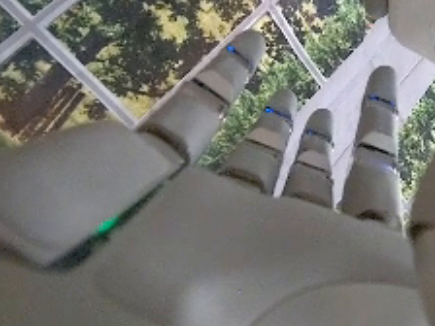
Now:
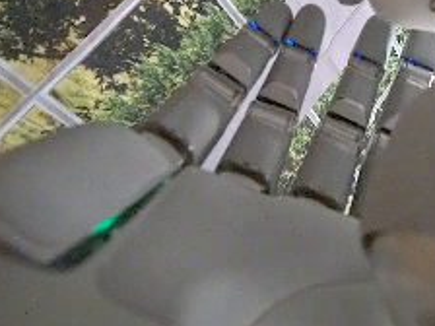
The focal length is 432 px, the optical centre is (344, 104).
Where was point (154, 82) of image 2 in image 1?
[235, 122]
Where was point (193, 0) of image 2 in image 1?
[272, 49]
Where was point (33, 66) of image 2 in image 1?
[138, 103]
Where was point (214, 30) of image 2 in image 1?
[289, 76]
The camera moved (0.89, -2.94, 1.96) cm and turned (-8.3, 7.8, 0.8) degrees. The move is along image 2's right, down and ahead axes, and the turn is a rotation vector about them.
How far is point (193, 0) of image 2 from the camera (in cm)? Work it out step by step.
Match in image 1: (272, 49)
Lens distortion: small, but non-square pixels can throw off triangulation
Depth ≈ 48.5 cm
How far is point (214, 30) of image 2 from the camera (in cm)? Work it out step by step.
Match in image 1: (289, 76)
Lens distortion: small, but non-square pixels can throw off triangulation
Depth ≈ 51.2 cm
